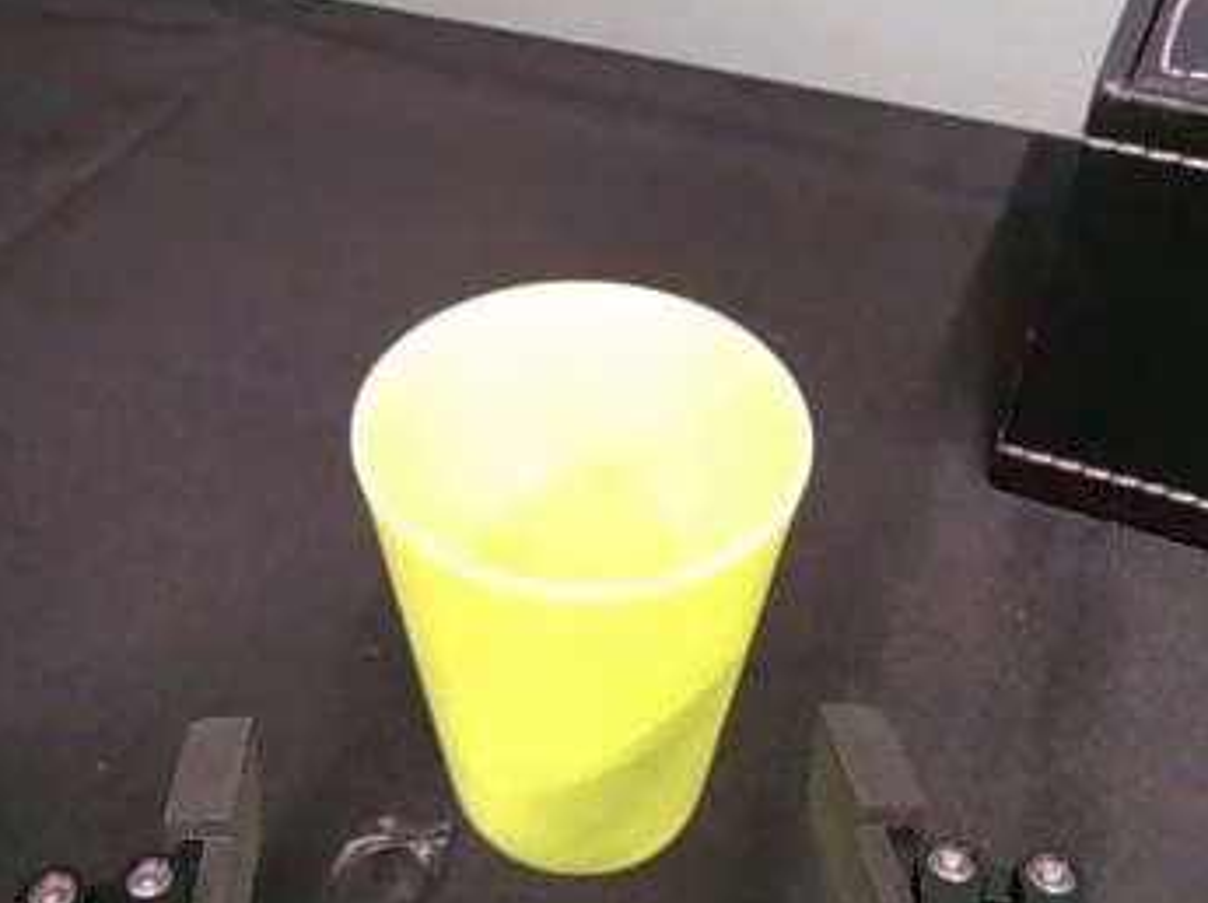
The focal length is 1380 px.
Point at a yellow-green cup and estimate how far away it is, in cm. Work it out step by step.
Location: (586, 453)
Endpoints: (459, 800), (633, 290)
Span in the image = √((633 - 459)² + (800 - 290)²) = 539 px
Physical span ≈ 8.8 cm
Distance = focal length · physical span / span in the image = 1380 · 8.8 / 539 = 22.5 cm
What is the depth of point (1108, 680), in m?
0.250
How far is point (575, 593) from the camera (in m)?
0.168
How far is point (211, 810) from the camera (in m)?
0.160
